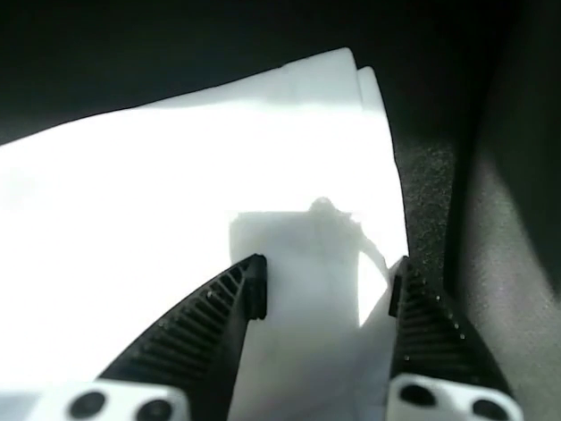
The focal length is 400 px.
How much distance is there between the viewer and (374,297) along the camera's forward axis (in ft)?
0.43

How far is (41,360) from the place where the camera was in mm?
142

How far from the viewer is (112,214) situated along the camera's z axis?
0.442ft

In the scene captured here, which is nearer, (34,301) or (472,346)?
(472,346)

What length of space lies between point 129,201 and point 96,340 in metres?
0.05

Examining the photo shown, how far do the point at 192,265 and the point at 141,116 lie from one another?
5.0 cm

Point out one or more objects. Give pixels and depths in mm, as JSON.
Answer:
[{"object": "white shirt", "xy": [173, 228], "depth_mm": 135}]

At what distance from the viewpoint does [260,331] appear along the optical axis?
0.446 feet

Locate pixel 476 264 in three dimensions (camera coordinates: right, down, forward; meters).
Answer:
(0.057, 0.016, 0.117)

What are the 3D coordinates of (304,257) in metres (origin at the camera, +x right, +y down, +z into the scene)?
(0.008, 0.015, 0.131)

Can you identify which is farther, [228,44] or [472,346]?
[228,44]

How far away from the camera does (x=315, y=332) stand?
0.14 meters

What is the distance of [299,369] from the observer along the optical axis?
0.453 ft

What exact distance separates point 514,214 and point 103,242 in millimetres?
128

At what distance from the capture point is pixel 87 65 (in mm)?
126

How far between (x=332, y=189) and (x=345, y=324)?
0.05 m

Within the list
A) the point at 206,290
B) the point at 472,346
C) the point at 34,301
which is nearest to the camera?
the point at 472,346

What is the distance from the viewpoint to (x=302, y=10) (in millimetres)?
122
